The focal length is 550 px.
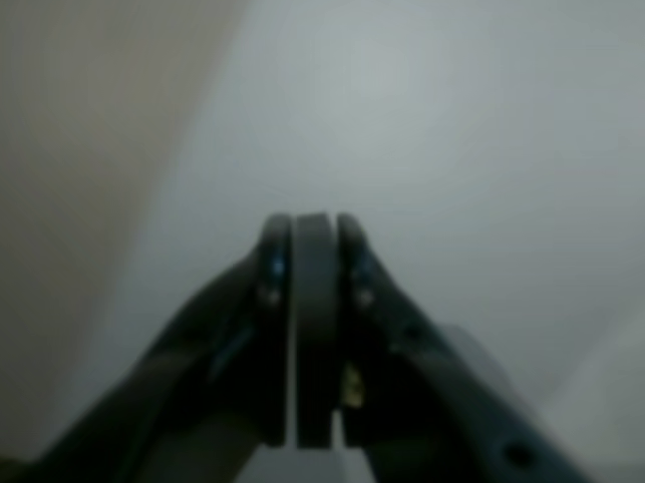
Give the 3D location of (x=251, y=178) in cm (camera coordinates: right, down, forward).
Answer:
(-2.8, -2.4, 21.4)

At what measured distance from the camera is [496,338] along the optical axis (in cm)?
18.0

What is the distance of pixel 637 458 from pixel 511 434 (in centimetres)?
12.9

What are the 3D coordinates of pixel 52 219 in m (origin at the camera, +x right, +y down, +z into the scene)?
(-0.123, -0.010, 0.246)

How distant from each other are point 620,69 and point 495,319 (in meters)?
0.086

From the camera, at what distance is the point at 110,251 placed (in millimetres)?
235

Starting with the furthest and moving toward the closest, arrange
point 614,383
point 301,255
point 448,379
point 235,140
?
1. point 235,140
2. point 614,383
3. point 301,255
4. point 448,379

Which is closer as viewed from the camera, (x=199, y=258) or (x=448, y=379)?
(x=448, y=379)

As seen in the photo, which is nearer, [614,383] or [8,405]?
[614,383]

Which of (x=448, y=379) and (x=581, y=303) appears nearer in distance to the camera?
(x=448, y=379)

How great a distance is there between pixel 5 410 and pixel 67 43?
6.86 inches

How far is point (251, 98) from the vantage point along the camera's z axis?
0.217 meters

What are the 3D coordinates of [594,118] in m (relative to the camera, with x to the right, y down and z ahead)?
(0.084, -0.038, 0.174)

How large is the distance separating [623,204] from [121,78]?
0.201m

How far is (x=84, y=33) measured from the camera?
0.249 meters

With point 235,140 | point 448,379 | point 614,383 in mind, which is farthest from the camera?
point 235,140

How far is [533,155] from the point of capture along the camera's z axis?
18.0 cm

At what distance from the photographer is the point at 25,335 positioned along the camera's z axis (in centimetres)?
24.8

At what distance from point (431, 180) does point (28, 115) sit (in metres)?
0.191

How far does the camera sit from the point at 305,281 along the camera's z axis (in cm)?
9.9

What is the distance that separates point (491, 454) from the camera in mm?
61

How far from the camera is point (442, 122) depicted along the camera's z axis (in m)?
0.190

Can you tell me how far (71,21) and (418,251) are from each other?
7.52 inches
